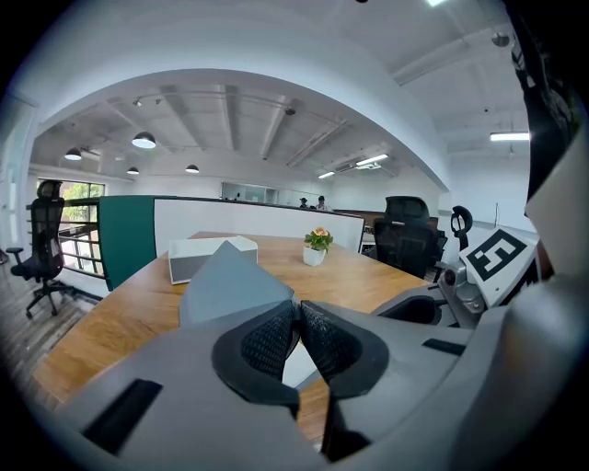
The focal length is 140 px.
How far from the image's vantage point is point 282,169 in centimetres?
551.6

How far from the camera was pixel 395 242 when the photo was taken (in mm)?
916

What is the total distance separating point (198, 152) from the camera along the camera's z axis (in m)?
4.265

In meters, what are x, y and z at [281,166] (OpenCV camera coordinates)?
(-0.559, -2.867, 5.477)

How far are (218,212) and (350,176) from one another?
600.9 cm

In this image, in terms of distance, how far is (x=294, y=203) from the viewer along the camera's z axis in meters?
5.836

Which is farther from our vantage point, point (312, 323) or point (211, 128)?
point (211, 128)

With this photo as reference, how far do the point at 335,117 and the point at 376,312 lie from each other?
403.3 centimetres

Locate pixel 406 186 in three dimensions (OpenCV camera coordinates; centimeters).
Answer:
(379.1, -166.4, 383.8)

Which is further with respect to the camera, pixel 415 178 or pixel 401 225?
pixel 415 178

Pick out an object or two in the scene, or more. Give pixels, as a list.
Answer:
- grey cover (229, 281)

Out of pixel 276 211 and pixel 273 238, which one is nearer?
pixel 273 238

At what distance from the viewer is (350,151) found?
4.252m

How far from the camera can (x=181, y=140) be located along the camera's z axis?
346.1 centimetres

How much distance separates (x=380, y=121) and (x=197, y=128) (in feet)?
16.193

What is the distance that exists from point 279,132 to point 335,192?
11.746 ft

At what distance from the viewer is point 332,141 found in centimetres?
385.0

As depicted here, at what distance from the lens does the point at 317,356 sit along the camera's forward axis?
0.080 metres
